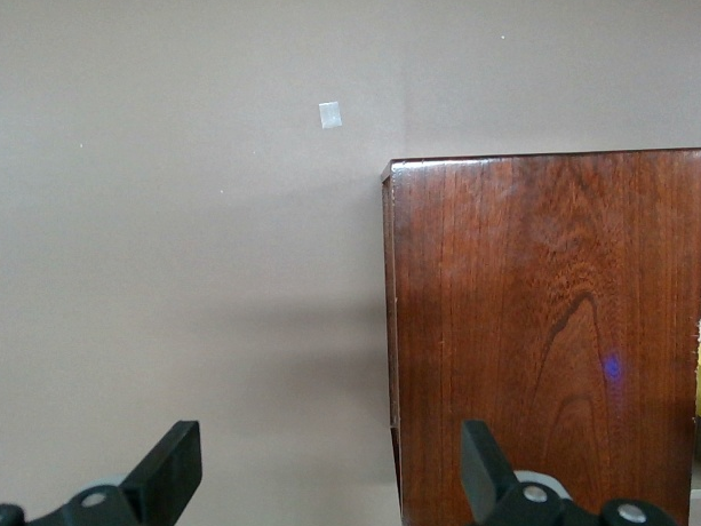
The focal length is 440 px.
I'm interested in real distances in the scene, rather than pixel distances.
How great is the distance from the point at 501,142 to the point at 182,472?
52.1cm

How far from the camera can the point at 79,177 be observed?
22.14 inches

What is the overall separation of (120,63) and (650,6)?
2.110ft

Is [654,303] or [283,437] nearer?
[654,303]

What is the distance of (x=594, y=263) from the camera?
1.174 feet

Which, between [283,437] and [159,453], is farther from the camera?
[283,437]

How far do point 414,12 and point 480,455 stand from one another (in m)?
0.54

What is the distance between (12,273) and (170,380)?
247 millimetres

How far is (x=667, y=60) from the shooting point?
1.732 feet

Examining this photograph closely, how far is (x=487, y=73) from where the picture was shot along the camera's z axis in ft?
1.76

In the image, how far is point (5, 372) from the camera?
0.60m

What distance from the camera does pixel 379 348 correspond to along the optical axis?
585 mm

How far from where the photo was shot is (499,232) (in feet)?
1.17

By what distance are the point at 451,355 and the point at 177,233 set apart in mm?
382

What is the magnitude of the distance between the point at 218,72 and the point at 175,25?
2.93 inches

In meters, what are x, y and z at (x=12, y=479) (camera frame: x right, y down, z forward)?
(-0.469, 0.301, 0.621)

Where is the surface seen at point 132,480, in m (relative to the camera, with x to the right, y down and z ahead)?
(-0.058, 0.058, 0.117)

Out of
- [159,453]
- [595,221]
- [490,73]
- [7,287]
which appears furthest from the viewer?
[7,287]

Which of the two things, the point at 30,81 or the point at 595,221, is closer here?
the point at 595,221

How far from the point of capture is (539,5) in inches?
20.59

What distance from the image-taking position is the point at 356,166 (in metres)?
0.55

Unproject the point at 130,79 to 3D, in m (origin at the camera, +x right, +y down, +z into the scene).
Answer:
(-0.269, -0.225, 0.544)

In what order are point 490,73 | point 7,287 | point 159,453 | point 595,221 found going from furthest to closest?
point 7,287 > point 490,73 > point 595,221 > point 159,453
